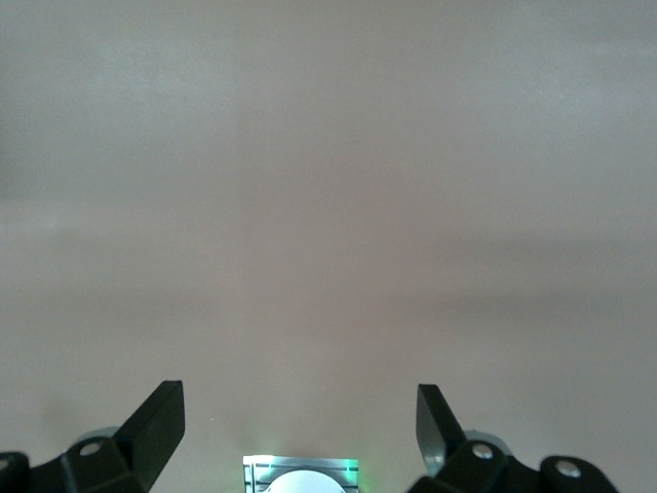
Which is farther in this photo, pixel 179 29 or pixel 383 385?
pixel 383 385

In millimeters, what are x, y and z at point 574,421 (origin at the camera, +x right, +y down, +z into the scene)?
(384, 274, 620)

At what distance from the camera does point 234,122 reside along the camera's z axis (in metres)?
0.53

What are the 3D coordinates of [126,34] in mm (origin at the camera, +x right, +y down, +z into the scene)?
(-262, -274, 505)

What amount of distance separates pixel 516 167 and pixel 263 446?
1.904 feet

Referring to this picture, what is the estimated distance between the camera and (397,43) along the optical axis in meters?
0.50

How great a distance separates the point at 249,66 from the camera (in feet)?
1.67

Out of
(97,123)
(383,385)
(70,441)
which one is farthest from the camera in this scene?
(70,441)

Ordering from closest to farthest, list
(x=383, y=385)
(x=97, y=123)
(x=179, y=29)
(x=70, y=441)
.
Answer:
(x=179, y=29)
(x=97, y=123)
(x=383, y=385)
(x=70, y=441)

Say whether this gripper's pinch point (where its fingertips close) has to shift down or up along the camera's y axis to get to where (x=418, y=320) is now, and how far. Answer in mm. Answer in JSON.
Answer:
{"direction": "down", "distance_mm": 48}

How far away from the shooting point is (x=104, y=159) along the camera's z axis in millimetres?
546

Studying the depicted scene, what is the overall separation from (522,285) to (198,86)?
1.717ft

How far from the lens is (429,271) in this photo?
0.57 m

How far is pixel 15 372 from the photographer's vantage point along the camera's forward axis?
0.64m

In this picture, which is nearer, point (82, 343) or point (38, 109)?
point (38, 109)

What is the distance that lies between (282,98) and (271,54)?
54 millimetres

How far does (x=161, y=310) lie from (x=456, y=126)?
498mm

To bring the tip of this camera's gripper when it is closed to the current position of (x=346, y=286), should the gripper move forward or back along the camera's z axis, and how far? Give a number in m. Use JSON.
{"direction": "forward", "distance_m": 0.415}

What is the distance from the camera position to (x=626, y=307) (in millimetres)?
572

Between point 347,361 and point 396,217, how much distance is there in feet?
0.76

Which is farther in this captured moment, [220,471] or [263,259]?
[220,471]

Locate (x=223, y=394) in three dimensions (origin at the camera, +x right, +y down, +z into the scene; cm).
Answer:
(-17.2, 23.5, 63.3)

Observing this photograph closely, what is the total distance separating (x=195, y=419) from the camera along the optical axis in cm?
64.7

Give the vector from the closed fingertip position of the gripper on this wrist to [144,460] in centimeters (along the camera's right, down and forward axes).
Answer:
(-4.5, 0.4, -4.6)

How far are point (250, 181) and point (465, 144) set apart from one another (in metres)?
0.29

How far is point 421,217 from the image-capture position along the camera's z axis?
0.55m

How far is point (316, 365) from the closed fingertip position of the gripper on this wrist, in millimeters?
466
